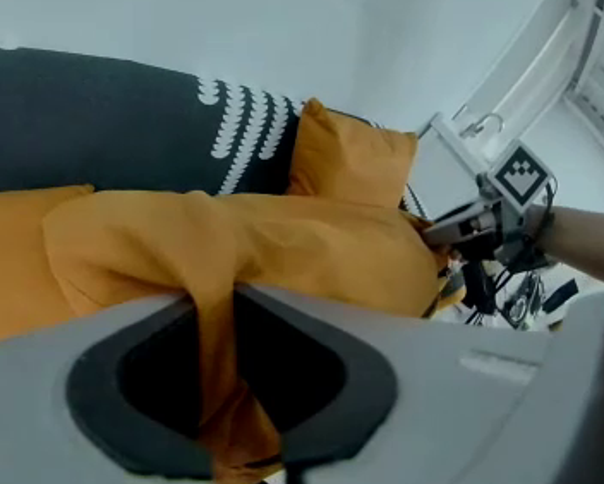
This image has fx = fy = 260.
### I'm trying to tell which is farther from the camera, the point at 169,148 or the point at 150,114.
The point at 169,148

### I'm trying to tell which is farther from the camera, the point at 311,42 or the point at 208,83.
The point at 311,42

### I'm trying to tell which is farther from the camera, the point at 227,133 or the point at 404,203.
The point at 404,203

### Measure how far the point at 311,42 and the point at 169,148 are from each other. Use centimetres.
41.5 centimetres

### Compute the depth of the point at 151,100 in camera coordinates. Use centimetres.
35.7 centimetres

